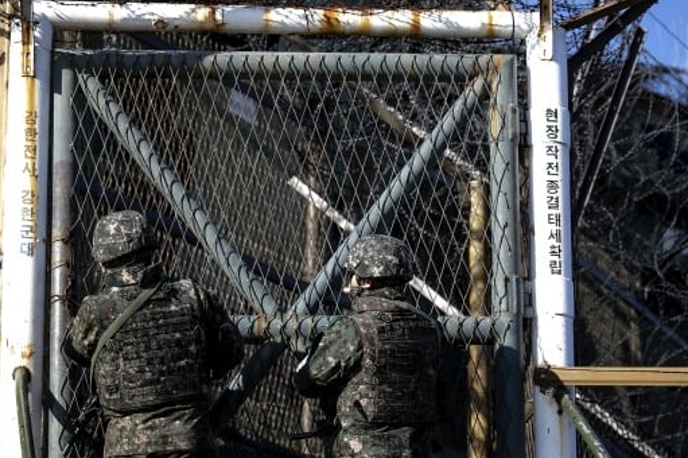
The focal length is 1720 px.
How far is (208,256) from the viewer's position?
28.4 feet

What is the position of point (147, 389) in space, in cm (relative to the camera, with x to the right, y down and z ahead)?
(-81, 66, 707)

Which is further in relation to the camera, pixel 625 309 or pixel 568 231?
pixel 625 309

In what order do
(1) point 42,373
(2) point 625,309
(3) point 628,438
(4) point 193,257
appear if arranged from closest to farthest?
(1) point 42,373 → (4) point 193,257 → (3) point 628,438 → (2) point 625,309

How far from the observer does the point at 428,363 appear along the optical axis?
7.30 meters

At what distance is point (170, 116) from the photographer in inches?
361

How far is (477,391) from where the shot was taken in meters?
7.95

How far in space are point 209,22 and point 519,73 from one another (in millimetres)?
2395

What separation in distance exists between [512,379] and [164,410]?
163cm

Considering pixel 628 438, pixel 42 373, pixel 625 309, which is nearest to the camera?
pixel 42 373

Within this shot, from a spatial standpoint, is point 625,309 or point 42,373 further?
point 625,309

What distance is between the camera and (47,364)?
7.77 meters

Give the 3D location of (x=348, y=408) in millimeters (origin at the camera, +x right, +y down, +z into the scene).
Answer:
(17, 755, 7210)

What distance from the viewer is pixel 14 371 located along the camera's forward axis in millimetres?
7585

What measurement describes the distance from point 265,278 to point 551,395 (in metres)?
1.94

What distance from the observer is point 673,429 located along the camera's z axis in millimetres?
14953

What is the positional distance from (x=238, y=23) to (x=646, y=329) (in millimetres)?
7579

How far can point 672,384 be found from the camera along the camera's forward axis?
24.5 ft

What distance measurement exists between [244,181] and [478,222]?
1.79 meters

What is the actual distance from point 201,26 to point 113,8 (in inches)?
16.4

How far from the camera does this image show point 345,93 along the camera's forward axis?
10.6m

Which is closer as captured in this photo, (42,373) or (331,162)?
(42,373)

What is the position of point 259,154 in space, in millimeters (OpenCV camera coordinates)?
(-462, -407, 9365)
